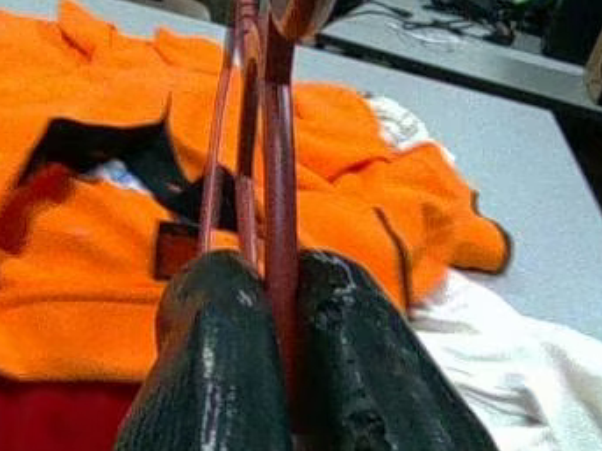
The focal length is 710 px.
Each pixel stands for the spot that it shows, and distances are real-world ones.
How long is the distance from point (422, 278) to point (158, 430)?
29.2 centimetres

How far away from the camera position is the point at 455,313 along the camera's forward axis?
0.349m

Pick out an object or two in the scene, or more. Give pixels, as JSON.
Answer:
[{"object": "thin red wire hanger", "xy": [264, 78]}]

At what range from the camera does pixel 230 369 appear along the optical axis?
6.6cm

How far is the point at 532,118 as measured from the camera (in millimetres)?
849

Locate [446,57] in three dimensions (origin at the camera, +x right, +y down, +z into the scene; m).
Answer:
(0.207, -0.245, 1.054)

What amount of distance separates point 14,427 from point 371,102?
1.278 feet

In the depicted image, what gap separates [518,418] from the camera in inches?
11.88

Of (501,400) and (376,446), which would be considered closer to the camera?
(376,446)

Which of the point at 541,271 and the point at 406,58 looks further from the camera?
the point at 406,58

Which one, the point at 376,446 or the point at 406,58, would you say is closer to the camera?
the point at 376,446

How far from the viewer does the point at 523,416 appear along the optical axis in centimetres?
30.2

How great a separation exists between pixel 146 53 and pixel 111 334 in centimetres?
36.8

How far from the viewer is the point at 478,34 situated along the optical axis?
1.291 metres

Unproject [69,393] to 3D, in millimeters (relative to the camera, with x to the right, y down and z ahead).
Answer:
(-85, 62, 253)

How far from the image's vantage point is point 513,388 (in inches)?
12.25

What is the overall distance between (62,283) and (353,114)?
28.8 centimetres

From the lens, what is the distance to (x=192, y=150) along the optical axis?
37.3 cm
